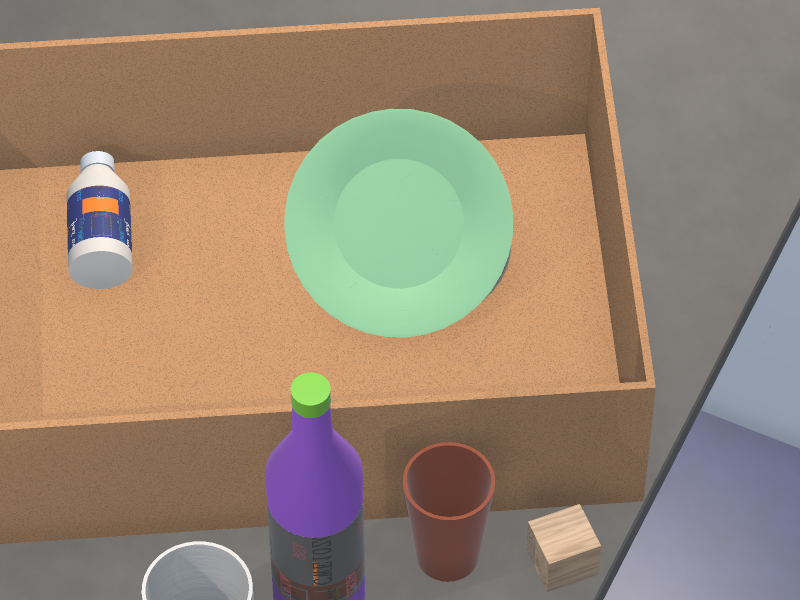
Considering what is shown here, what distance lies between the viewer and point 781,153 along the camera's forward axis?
3023 millimetres

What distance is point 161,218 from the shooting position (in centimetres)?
297.8

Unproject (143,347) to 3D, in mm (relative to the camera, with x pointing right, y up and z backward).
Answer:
(-222, -41, -2896)

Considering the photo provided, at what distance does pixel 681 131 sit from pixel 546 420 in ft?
1.465

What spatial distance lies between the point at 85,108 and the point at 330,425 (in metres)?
0.535

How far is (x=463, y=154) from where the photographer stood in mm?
2892

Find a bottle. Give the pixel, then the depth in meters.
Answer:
(315, 503), 2.577 meters

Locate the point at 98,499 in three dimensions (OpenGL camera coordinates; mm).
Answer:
(-247, -164, -2739)

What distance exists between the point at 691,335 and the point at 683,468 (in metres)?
1.016

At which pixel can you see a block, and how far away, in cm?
(563, 547), 272.8 cm

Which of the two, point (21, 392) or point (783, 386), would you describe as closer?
point (21, 392)

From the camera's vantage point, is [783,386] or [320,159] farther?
[783,386]

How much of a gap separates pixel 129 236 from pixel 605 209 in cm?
41.6

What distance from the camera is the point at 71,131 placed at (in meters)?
2.973

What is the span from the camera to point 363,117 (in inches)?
113.78

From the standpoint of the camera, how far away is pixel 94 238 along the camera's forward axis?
289.5cm

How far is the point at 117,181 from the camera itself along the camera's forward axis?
2.940m

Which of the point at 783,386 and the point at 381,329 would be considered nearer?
the point at 381,329

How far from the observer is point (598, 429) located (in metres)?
2.712
